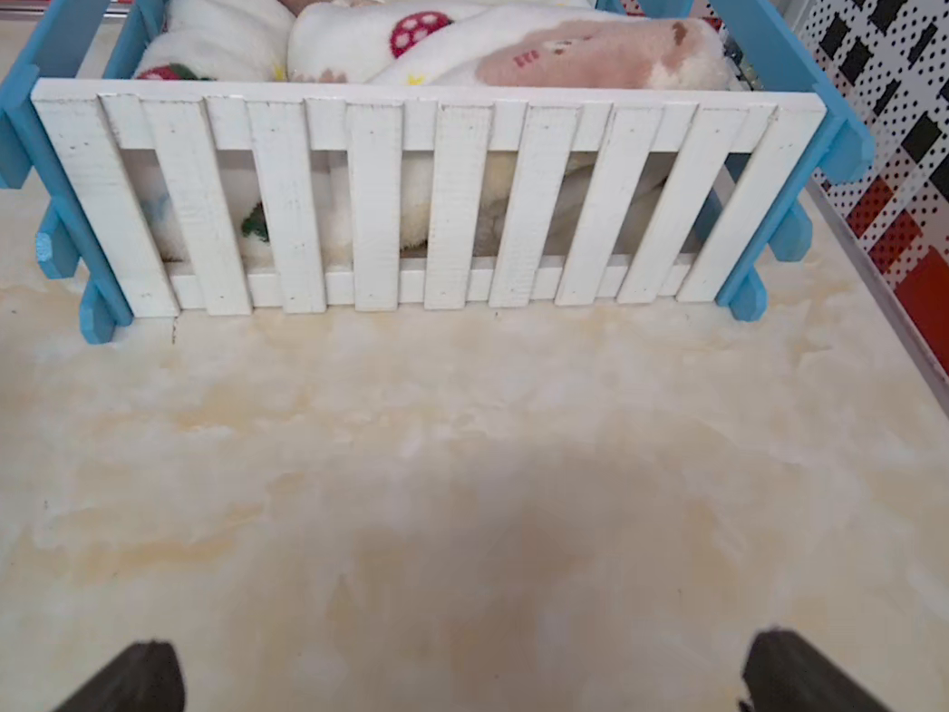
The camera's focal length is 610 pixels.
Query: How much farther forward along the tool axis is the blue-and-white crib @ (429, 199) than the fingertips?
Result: Roughly 0.188 metres.
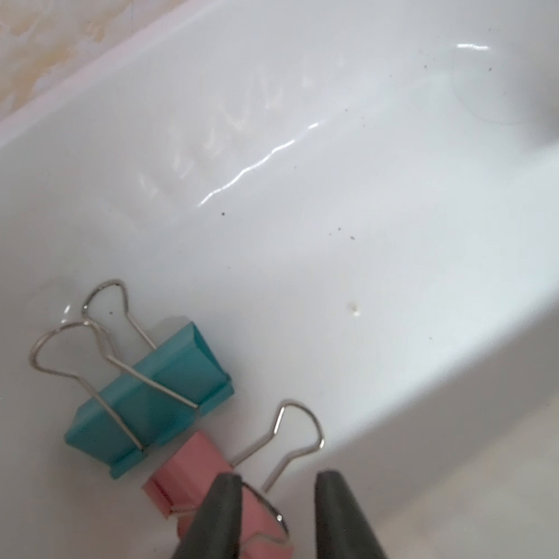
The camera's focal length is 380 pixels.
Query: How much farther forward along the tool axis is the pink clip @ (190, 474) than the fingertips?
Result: Roughly 0.024 metres.
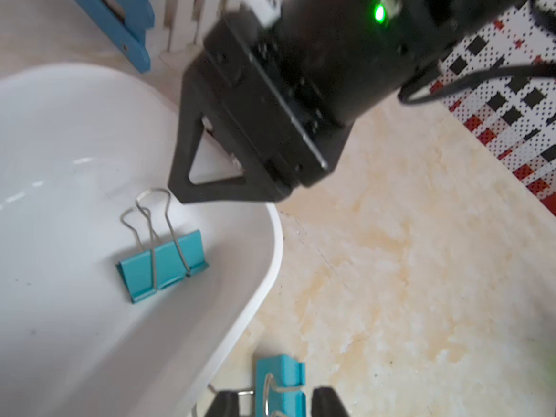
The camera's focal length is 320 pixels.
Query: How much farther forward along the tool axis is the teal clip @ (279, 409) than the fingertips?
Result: Roughly 0.056 metres.
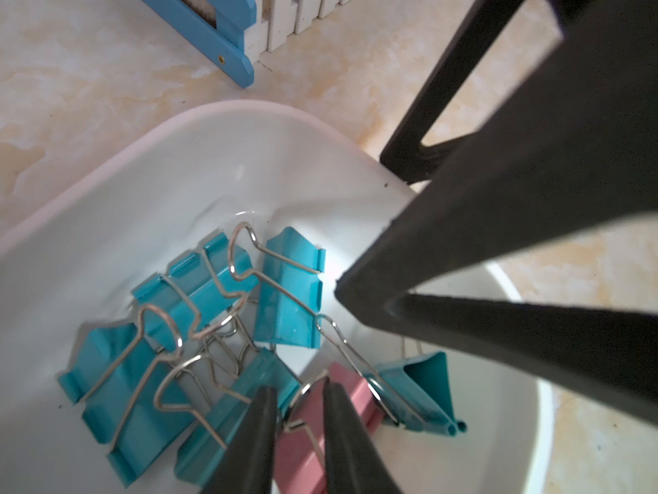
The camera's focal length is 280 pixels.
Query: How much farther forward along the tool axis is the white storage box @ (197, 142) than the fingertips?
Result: Roughly 0.055 metres.
